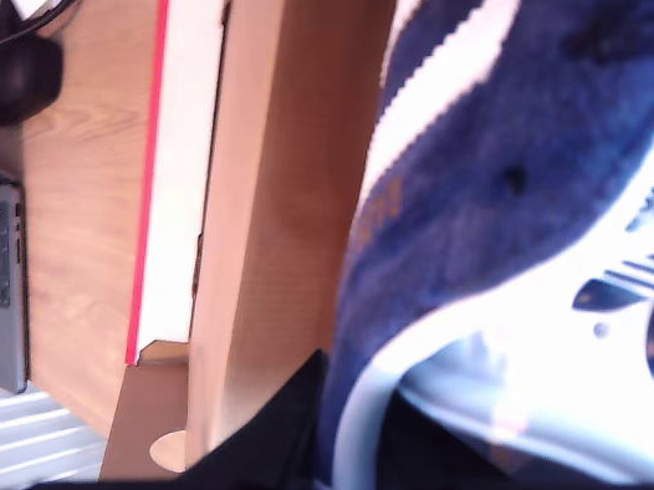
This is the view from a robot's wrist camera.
which is nearer, the surface at (351, 476) or the surface at (107, 360) Answer: The surface at (351, 476) is nearer the lens.
Okay, the surface at (149, 44) versus the surface at (87, 276): which one's closer to the camera? Answer: The surface at (149, 44), it seems.
Which sits closer to the camera, the surface at (78, 404) or the surface at (1, 367), in this frame? Answer: The surface at (78, 404) is the nearer one.
How far is the surface at (87, 173) from me, looking through this camera? Answer: Maybe 53 cm.
how far apart the surface at (107, 360) and the surface at (1, 367) Answer: I'd say 22 cm.
